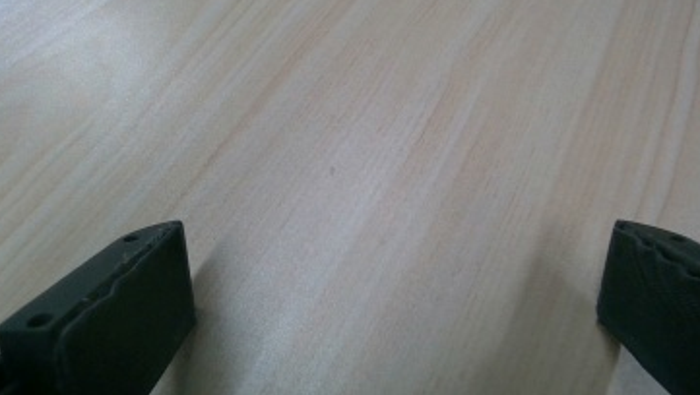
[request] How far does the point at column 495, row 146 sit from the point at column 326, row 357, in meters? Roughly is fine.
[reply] 0.07
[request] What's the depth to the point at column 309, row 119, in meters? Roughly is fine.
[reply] 0.12
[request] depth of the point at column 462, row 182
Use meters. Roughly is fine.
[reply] 0.11
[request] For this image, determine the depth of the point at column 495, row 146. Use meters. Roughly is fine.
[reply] 0.12
